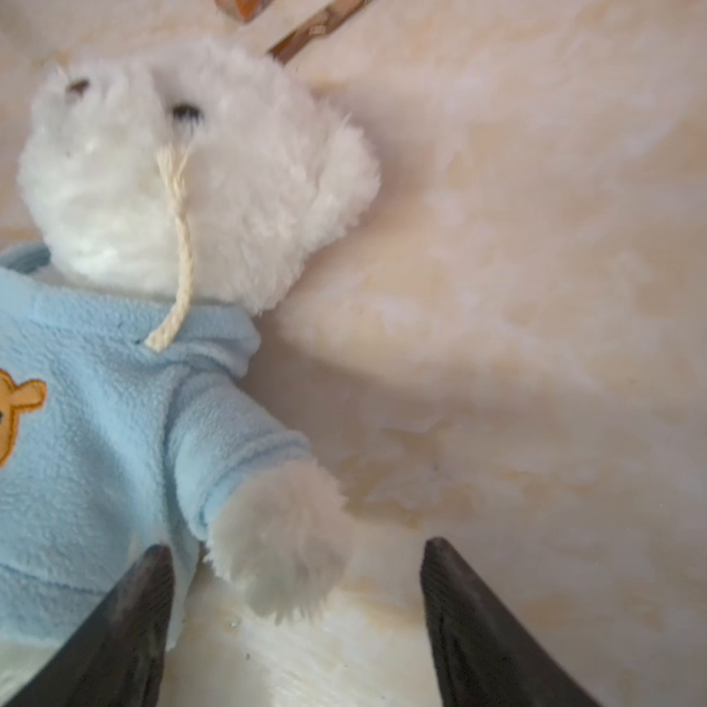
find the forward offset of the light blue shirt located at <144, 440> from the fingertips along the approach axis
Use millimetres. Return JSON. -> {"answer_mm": 37}
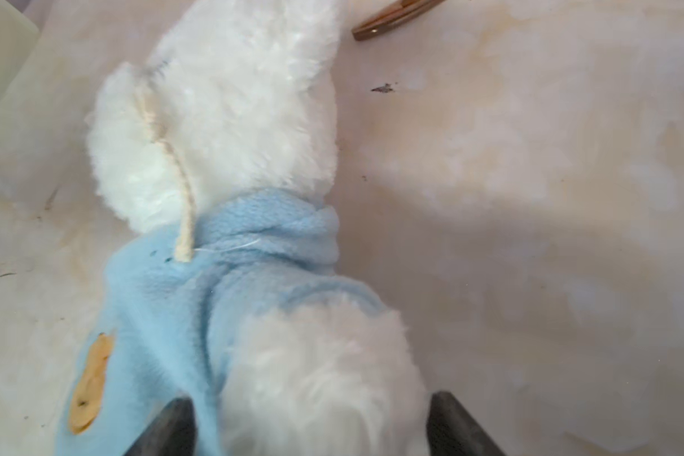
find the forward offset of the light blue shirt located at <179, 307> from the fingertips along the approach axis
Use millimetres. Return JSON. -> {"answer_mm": 29}
